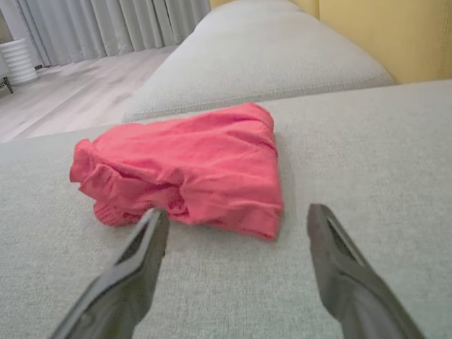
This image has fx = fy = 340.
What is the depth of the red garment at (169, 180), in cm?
23.9
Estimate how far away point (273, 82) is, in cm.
65.3
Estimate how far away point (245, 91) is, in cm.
65.4
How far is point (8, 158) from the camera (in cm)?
44.1
